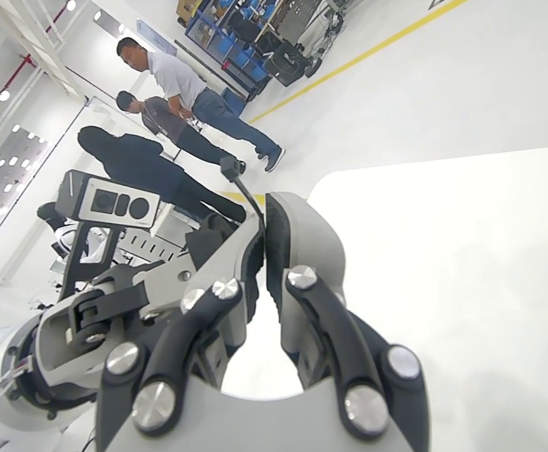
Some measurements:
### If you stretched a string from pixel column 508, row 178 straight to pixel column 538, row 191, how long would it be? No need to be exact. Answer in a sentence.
Pixel column 508, row 178 and pixel column 538, row 191 sit about 3 centimetres from each other.

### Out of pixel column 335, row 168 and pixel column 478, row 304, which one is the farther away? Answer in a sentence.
Given pixel column 335, row 168 and pixel column 478, row 304, the farther one from the lens is pixel column 335, row 168.

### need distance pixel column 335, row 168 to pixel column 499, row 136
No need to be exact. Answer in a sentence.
The segment joining pixel column 335, row 168 and pixel column 499, row 136 has a length of 97 centimetres.

